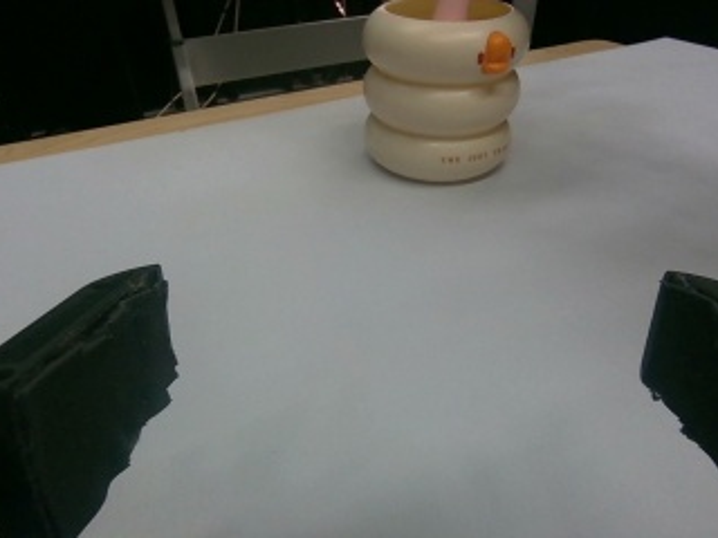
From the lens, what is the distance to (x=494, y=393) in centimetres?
19.5

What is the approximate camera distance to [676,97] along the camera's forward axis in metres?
0.45

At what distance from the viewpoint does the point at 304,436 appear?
0.18 m

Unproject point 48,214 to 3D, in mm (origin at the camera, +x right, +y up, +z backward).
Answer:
(-196, 35, -307)

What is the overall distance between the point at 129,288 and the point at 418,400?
138 millimetres

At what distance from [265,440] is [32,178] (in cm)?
28.7

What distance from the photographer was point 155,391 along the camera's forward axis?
0.08 metres

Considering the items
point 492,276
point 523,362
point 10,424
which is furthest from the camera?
point 492,276

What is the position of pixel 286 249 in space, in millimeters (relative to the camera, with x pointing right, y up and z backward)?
(-41, 11, -273)

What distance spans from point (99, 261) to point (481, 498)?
0.743 feet

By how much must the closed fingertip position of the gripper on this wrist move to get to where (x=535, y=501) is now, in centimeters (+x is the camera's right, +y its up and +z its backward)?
(4.9, -7.0, -4.8)

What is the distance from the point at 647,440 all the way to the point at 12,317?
282 millimetres

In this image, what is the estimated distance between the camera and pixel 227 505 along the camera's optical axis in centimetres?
16.2

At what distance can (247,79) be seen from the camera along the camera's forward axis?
1.83 meters

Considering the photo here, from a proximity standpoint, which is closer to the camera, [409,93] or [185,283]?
[185,283]

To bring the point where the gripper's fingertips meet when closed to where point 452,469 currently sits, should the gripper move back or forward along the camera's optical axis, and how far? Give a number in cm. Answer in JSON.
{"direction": "forward", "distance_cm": 5.7}

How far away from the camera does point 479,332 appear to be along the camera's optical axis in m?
0.22

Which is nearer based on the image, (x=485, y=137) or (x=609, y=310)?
(x=609, y=310)

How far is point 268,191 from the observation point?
324mm

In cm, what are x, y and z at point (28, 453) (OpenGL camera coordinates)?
(-4.0, -2.2, -5.8)

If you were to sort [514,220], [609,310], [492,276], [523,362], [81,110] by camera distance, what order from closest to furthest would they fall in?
[523,362], [609,310], [492,276], [514,220], [81,110]

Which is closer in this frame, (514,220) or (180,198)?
(514,220)

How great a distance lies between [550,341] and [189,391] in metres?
0.16

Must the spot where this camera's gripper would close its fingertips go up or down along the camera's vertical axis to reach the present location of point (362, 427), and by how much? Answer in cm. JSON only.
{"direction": "down", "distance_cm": 5.2}

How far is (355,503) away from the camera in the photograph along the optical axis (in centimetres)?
16.2

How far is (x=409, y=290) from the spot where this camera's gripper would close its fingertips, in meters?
0.13

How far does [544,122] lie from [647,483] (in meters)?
0.32
